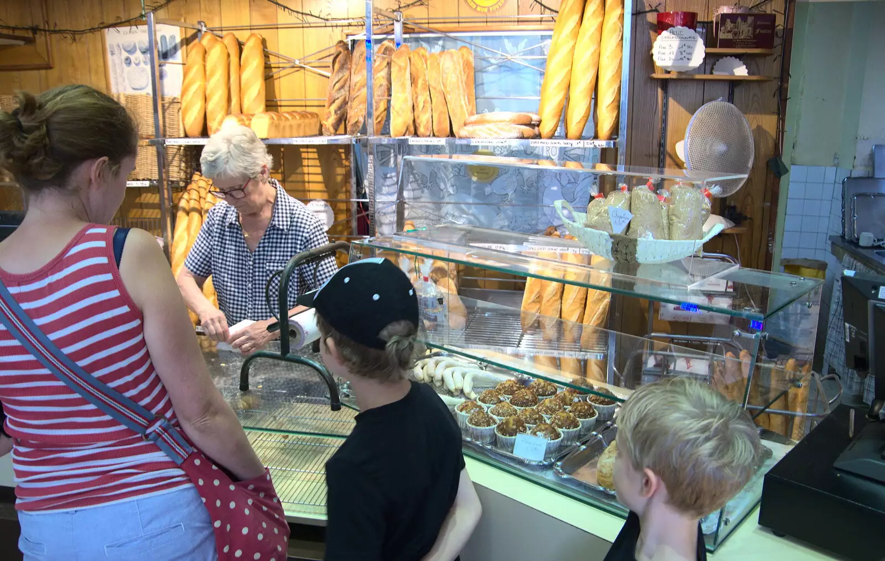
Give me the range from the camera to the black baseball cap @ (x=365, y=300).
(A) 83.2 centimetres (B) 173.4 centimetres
(B)
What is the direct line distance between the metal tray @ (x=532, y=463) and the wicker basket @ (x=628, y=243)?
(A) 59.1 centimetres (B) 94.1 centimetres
(A)
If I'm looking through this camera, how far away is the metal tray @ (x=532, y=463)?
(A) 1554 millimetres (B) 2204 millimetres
(B)
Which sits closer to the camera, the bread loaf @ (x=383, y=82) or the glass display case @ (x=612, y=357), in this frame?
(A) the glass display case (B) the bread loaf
(A)
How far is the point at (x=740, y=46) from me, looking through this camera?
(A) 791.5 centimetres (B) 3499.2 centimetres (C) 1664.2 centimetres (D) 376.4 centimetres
(D)
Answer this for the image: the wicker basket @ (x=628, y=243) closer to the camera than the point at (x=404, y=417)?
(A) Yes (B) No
(B)
